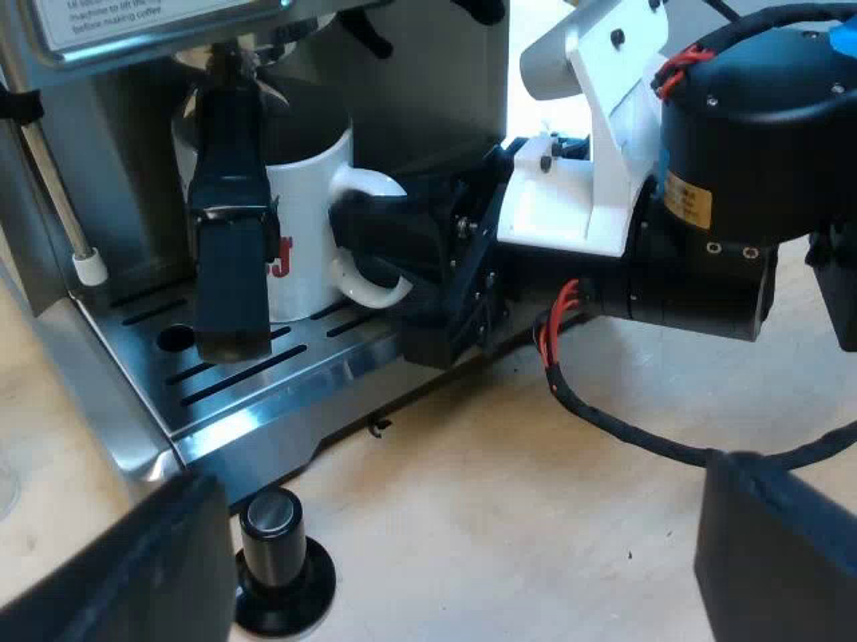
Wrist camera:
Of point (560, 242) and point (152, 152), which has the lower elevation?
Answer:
point (152, 152)
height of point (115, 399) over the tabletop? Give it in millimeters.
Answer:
52
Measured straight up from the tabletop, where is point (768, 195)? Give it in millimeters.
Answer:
203
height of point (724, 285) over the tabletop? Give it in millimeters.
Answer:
160
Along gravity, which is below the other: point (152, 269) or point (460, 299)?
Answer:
point (152, 269)
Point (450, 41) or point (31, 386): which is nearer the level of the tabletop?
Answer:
point (31, 386)
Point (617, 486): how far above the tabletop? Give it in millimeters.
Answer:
0
